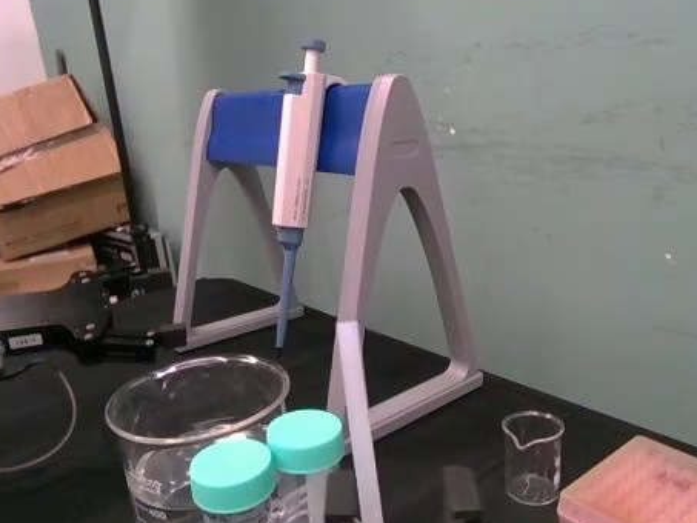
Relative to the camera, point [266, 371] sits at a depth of 0.344 metres.
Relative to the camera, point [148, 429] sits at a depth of 0.336 metres.
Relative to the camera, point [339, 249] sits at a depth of 1.119 metres.
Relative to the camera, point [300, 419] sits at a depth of 0.273 metres.
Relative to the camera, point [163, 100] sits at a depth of 1.570 metres.
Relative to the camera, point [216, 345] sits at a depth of 0.675 metres.
